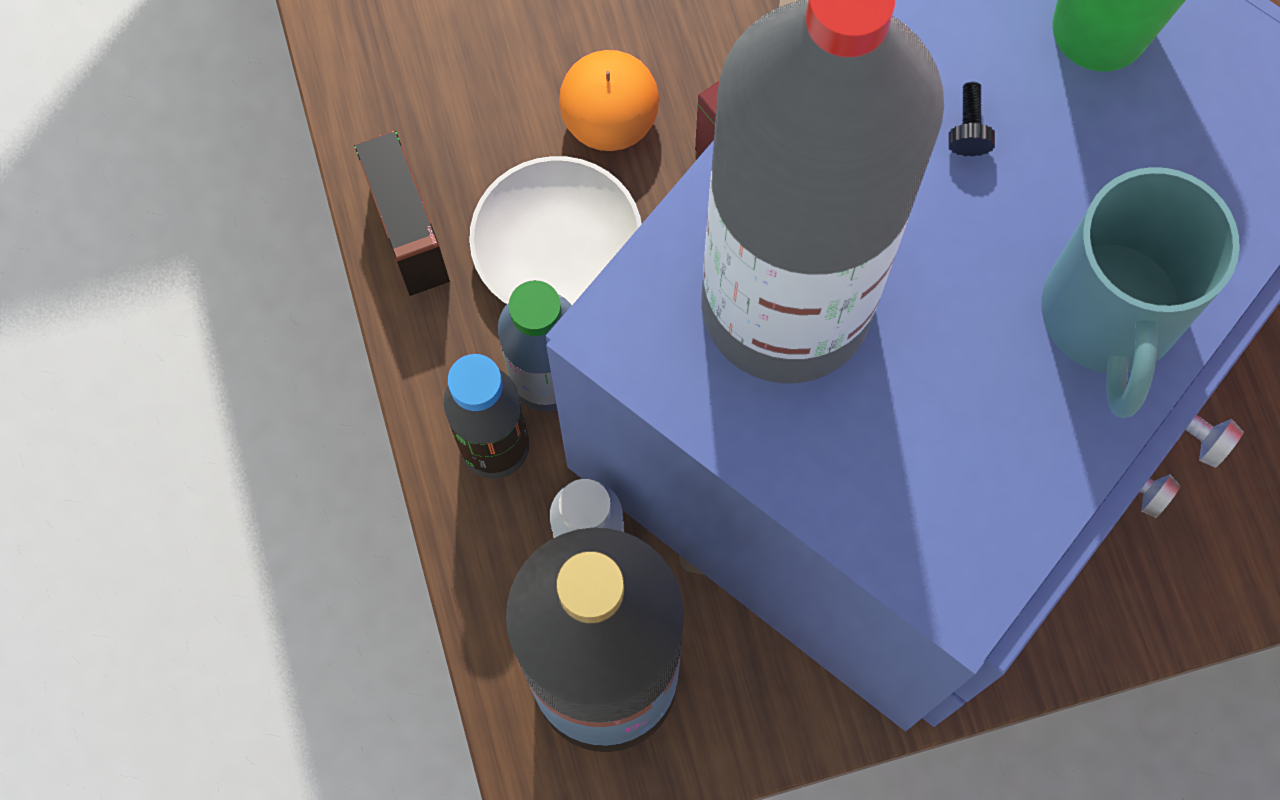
Estimate depth: the bottle at (x=530, y=342). Answer: Close to 105.9 cm.
Is it more than 100 cm from the camera to the spot at (x=161, y=695)? Yes or no? Answer: Yes.
Roughly how much farther back than the bolt at (x=971, y=126) is the spot at (x=558, y=279)? Answer: by 26.1 cm
Guess how far the mug at (x=1148, y=260) is from the lens. Answer: Roughly 92.5 cm from the viewpoint.
what depth is the spot at (x=818, y=705) at Answer: It's roughly 111.0 cm from the lens.
Give me the range from the camera to the spot at (x=661, y=522). Answer: Estimated at 109.1 cm.
Estimate how far from the lens the spot at (x=624, y=142) is. Answer: I'd estimate 118.4 cm.
